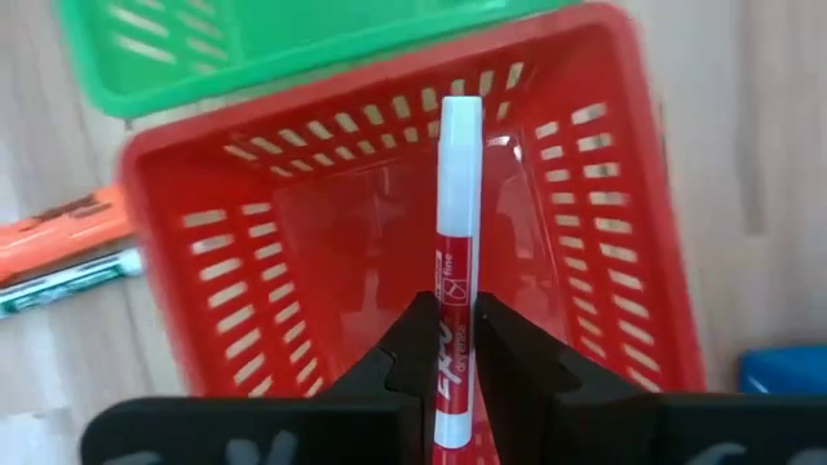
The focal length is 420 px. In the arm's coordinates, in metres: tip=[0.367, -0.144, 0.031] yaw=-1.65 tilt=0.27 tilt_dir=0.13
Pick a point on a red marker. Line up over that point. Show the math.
Red marker: at (454, 279)
Spot straight below the gripper: (452, 277)
Offset right in the picture ≈ -0.001 m
Offset up in the picture ≈ 0.010 m
Picture right, in the arm's axes = (cos(yaw), sin(yaw)) = (cos(-1.65), sin(-1.65)) = (-0.079, -0.997)
Picture up, in the arm's axes = (-sin(yaw), cos(yaw)) = (0.997, -0.079)
Move = offset right × picture right + offset up × picture up = -0.001 × (-0.079, -0.997) + 0.010 × (0.997, -0.079) = (0.010, 0.000) m
Target = tip + move = (0.367, -0.144) + (0.010, 0.000) = (0.377, -0.144) m
Length of the move = √(0.010² + 0.000²) = 0.010 m
Lined up before the move (within 0.02 m)? 0.010 < 0.02, so yes
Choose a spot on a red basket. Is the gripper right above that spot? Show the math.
Red basket: at (607, 194)
Spot straight below the gripper: (452, 277)
Offset right in the picture ≈ 0.038 m
Offset up in the picture ≈ 0.030 m
Picture right, in the arm's axes = (cos(yaw), sin(yaw)) = (cos(-1.65), sin(-1.65)) = (-0.079, -0.997)
Picture up, in the arm's axes = (-sin(yaw), cos(yaw)) = (0.997, -0.079)
Move = offset right × picture right + offset up × picture up = 0.038 × (-0.079, -0.997) + 0.030 × (0.997, -0.079) = (0.027, -0.040) m
Target = tip + move = (0.367, -0.144) + (0.027, -0.040) = (0.394, -0.184) m
Length of the move = √(0.027² + (-0.040)²) = 0.048 m
Lined up (within 0.02 m)? 0.048 ≥ 0.02, so no
